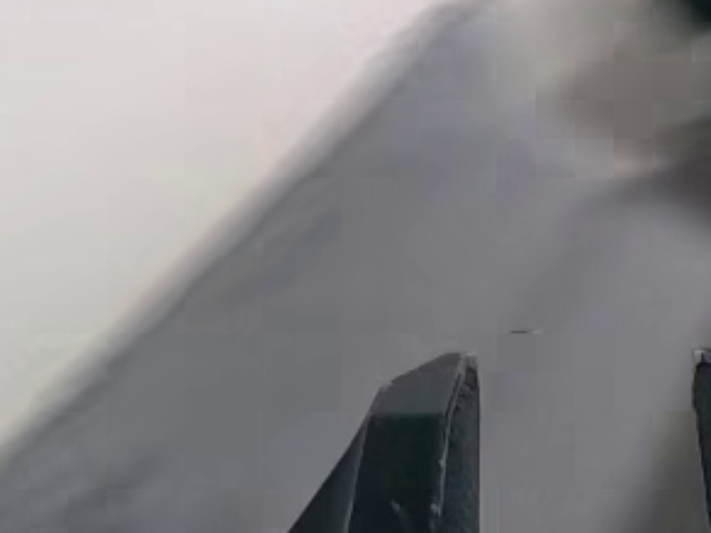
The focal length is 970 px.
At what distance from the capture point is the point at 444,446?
7.5 centimetres

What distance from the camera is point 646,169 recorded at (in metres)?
0.224

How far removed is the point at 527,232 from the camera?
218 mm

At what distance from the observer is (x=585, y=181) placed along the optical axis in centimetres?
22.5

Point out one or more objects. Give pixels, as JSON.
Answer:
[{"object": "case", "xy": [446, 320]}]
